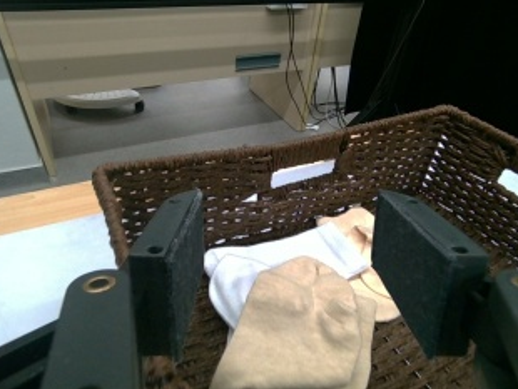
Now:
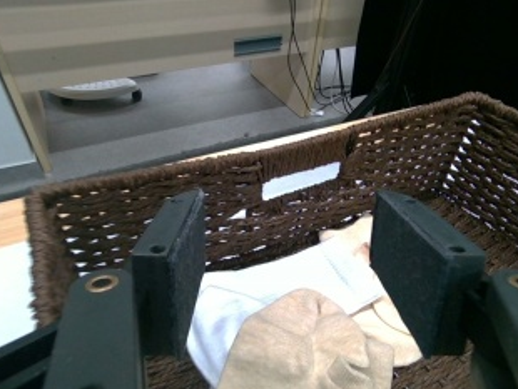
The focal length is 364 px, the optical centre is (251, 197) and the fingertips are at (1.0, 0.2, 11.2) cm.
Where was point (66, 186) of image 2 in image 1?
[122, 164]
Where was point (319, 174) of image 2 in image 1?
[318, 168]
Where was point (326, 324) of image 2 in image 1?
[323, 280]
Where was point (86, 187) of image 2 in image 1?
[137, 166]
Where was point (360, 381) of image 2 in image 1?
[348, 314]
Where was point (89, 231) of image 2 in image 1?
[134, 203]
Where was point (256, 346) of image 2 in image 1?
[269, 291]
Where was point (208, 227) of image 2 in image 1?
[226, 208]
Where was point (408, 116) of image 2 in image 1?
[391, 122]
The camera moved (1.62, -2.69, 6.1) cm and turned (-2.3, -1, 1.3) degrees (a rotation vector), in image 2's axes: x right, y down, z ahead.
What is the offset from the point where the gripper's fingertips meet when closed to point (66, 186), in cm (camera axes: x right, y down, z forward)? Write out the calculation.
Match in image 1: (122, 164)
Lens distortion: small
Without the rotation = (122, 164) rotated by (2.3, 1, -1.3) degrees = (128, 152)
Shift in x = 128 - 66 = 62 px
Pixels from centre = 128 - 251 = -123 px
Depth = (focal length × move right - pixels from centre × move ahead) / shift = (364 × 1.62 - (-123) × 6.1) / 62 = (589.68 - (-750.3)) / 62 = 1339.98 / 62 = 21.6 cm
Right of the camera = (x - centre x) × depth / focal length = (66 - 251) × 21.6 / 364 = -11.0 cm
Down from the camera = (y - centre y) × depth / focal length = (186 - 197) × 21.6 / 364 = -0.7 cm
From the fingertips = (right, down, depth) - fingertips = (-11.0, -0.7, 21.6) - (1.0, 0.2, 11.2) = (-12.0, -0.9, 10.4) cm
Between the fingers? no
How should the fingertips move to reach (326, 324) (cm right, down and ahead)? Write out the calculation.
Match in image 1: (323, 280)
Lens distortion: small
Without the rotation = (323, 280) rotated by (2.3, 1, -1.3) degrees = (331, 263)
Shift in y = 263 - 324 = -61 px
Pixels from centre = 263 - 197 = 66 px
Depth = (focal length × move down - pixels from centre × move ahead) / shift = (364 × (-2.69) - 66 × 6.1) / (-61) = (-979.16 - 402.6) / (-61) = -1381.76 / (-61) = 22.7 cm
Right of the camera = (x - centre x) × depth / focal length = (326 - 251) × 22.7 / 364 = 4.7 cm
Down from the camera = (y - centre y) × depth / focal length = (324 - 197) × 22.7 / 364 = 7.9 cm
From the fingertips = (right, down, depth) - fingertips = (4.7, 7.9, 22.7) - (1.0, 0.2, 11.2) = (3.7, 7.7, 11.5) cm
Between the fingers? no
